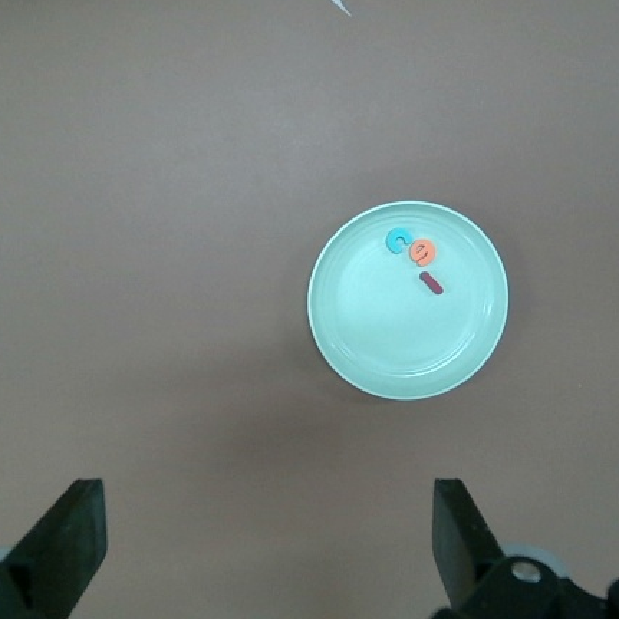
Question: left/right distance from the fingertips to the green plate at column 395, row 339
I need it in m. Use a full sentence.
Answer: The horizontal offset in the image from the tool tip to the green plate at column 395, row 339 is 0.100 m right.

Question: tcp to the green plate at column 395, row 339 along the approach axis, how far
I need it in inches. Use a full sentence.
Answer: Moving straight along its axis, the tool tip reaches the level of the green plate at column 395, row 339 after 15.8 in.

